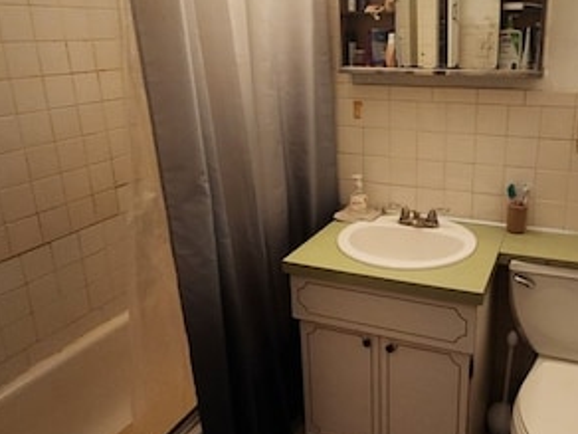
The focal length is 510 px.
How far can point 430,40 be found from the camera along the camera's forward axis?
5.36 feet

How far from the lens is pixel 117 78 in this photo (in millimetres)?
2089

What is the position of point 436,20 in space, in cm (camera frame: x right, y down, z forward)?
(50, -66, 161)

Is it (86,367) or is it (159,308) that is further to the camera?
(86,367)

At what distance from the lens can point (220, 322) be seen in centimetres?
145

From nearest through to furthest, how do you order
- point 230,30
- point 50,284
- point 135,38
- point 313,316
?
1. point 135,38
2. point 230,30
3. point 313,316
4. point 50,284

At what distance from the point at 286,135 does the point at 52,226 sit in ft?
2.94

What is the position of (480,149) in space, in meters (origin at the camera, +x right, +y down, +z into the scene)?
(0.70, -0.24, 1.73)

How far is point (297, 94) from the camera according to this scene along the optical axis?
182cm

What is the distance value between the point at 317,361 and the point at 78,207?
1.07 meters

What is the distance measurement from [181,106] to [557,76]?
119 cm

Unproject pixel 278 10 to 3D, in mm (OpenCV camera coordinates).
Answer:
(-25, -687, 1672)

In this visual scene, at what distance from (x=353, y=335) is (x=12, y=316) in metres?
1.16

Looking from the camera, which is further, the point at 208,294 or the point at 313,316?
the point at 313,316

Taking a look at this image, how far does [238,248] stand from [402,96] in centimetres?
81

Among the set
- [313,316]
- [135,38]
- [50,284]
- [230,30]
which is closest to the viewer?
[135,38]

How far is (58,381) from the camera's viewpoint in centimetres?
201

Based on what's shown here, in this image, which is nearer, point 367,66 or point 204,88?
point 204,88

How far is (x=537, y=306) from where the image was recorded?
1580mm

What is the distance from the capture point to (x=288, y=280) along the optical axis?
6.23 feet

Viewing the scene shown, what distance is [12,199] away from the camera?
1.85m

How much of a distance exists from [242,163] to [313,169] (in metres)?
0.42

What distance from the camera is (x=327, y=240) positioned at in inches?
70.3
